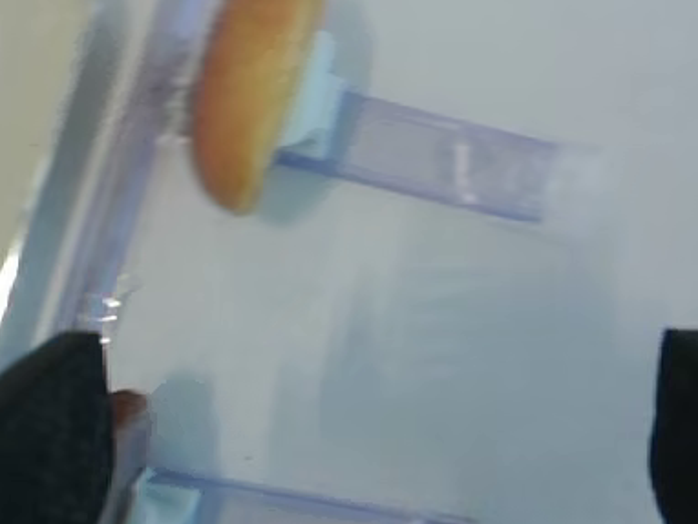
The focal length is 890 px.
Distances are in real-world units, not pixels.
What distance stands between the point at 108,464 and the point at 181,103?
231 millimetres

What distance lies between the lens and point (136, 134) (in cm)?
33.6

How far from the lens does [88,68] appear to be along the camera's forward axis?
32.9 cm

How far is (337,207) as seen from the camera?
0.340m

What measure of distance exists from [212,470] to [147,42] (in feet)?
0.528

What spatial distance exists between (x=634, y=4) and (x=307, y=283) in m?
0.173

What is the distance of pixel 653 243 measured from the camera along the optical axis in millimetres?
347

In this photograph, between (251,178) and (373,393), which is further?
(373,393)

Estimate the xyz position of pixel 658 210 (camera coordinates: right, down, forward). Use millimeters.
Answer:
(122, -20, 348)

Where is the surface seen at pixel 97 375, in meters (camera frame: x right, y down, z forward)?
(-0.033, 0.015, 0.119)

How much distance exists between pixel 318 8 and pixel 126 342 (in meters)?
0.149

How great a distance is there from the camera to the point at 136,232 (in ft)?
1.097

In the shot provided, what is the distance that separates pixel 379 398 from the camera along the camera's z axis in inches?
13.25

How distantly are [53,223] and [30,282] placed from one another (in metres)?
0.022

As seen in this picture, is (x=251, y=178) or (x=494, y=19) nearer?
(x=251, y=178)

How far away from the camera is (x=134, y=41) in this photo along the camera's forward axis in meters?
0.338

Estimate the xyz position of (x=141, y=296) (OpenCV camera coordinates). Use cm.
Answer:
(-7.6, 1.3, 33.3)

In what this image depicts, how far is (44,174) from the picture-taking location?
1.031ft

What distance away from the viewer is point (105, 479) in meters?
0.123

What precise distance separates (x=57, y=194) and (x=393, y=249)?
125 mm
